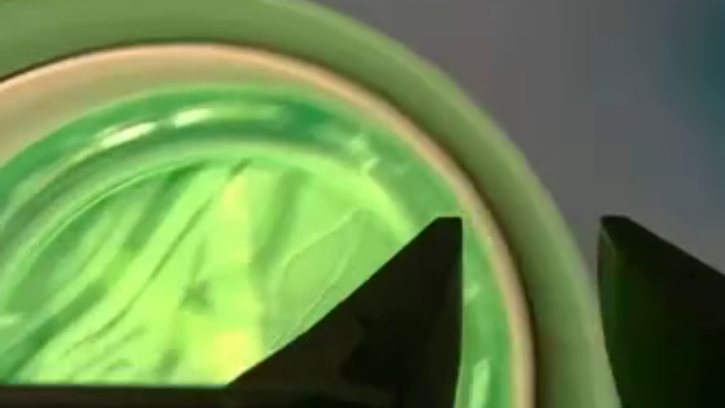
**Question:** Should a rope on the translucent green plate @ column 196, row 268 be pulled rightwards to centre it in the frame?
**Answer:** yes

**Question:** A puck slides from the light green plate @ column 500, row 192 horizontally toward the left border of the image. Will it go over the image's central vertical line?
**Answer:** yes

